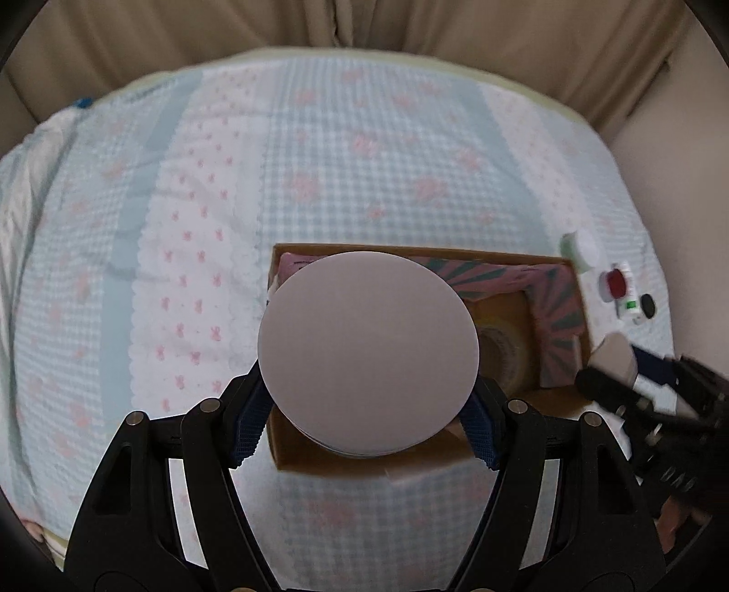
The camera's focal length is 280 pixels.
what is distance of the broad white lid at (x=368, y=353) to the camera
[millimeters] Approximately 82 mm
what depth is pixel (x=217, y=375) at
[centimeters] Approximately 25.6 cm
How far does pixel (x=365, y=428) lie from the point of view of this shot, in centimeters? Approximately 7.3 cm
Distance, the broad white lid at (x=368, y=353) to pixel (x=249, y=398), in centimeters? Approximately 4.2 cm
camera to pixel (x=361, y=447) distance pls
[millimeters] Approximately 70 mm
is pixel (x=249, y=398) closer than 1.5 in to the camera No
